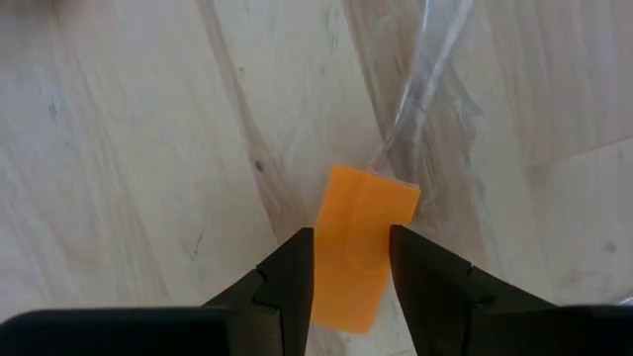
### Does the orange blade at (366, 208) lie beyond 20 cm of the camera? (yes/no)
No

### Please tell me the depth of the orange spatula at (361, 247) as seen from the camera. Give it in centimetres. Tell me briefly.
11.3 cm from the camera.

### From this vantage point, how far off is the point at (173, 226)? Give it in centimetres. Tell me briefly.
Looks like 12.4 cm.

### If I drew a straight line from the orange spatula at (361, 247) to the orange blade at (366, 208), how long would it be? Give it in centimetres. Tell me briefly.
About 1.4 cm.

### Depth of the point at (226, 218) from the viewer? Give it in centimetres. Tell me briefly.
Roughly 12.3 cm from the viewpoint.

### Find the depth of the point at (398, 71). Give it in centimetres. Tell me briefly.
Maybe 11.6 cm.

### distance camera the point at (251, 236)
Give it in centimetres. Answer in a sentence.
The camera is 12.4 cm from the point at (251, 236).

### So how far is the point at (190, 260) from the point at (398, 71)? Give it in centimetres. Tell me briefly.
Roughly 10.7 cm.

